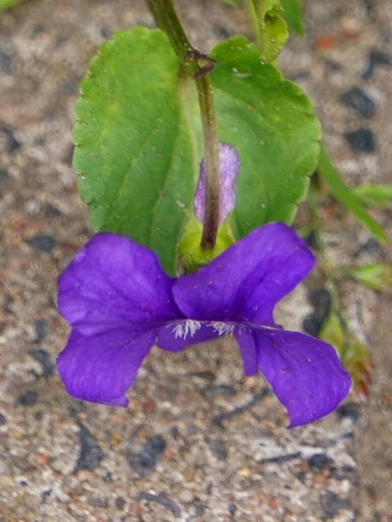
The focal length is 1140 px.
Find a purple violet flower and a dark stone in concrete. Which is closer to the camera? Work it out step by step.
Purple violet flower: pixel (193, 314), depth ≈ 7.9 cm
Dark stone in concrete: pixel (149, 454), depth ≈ 10.3 cm
Comparison: 7.9 < 10.3
Closer to the camera: purple violet flower
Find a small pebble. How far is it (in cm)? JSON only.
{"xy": [88, 451], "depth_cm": 10.2}
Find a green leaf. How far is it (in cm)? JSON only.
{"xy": [138, 142], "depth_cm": 9.1}
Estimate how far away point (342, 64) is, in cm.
12.2
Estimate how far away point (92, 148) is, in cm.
9.0
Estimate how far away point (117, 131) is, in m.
0.090
